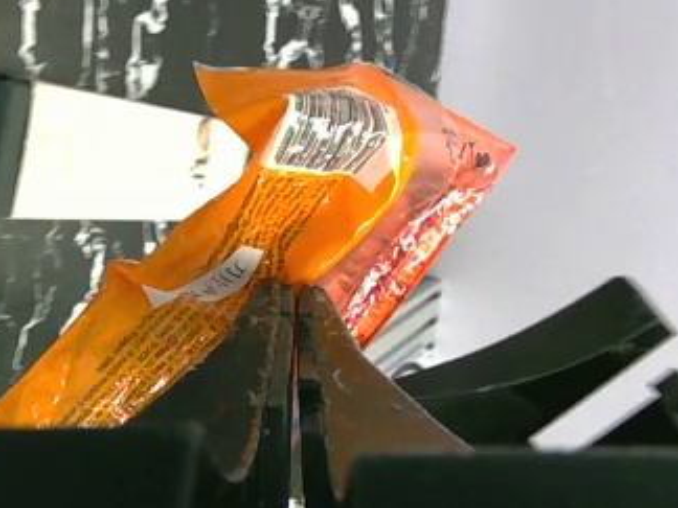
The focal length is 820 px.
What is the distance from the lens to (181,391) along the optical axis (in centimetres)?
9.0

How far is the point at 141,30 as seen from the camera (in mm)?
414

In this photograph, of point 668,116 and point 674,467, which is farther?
point 668,116

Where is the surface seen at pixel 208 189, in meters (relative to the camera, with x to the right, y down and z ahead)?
(-0.070, -0.035, 0.435)

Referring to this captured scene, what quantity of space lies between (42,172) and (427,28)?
1.534 feet

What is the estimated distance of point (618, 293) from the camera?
228 millimetres

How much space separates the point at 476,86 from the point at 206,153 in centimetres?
42.8

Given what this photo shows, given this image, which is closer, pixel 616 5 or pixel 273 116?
pixel 273 116

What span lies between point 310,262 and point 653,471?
0.11m

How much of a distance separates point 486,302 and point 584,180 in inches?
6.40

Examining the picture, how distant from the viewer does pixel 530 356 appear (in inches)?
8.69

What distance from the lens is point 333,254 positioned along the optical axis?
13.9cm

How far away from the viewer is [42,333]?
0.41 meters

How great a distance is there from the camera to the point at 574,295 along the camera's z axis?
2.612 feet

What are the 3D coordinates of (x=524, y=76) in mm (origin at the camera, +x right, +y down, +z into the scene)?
(174, -168, 764)

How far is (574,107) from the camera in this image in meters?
0.75

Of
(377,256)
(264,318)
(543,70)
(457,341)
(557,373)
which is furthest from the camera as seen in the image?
(457,341)

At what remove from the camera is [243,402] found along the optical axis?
0.09m

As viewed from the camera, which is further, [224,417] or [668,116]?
[668,116]

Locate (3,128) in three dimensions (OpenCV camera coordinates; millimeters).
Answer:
(-130, -49, 308)

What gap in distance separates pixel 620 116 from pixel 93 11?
50.9 centimetres

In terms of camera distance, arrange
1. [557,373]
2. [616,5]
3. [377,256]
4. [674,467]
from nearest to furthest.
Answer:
[674,467], [377,256], [557,373], [616,5]
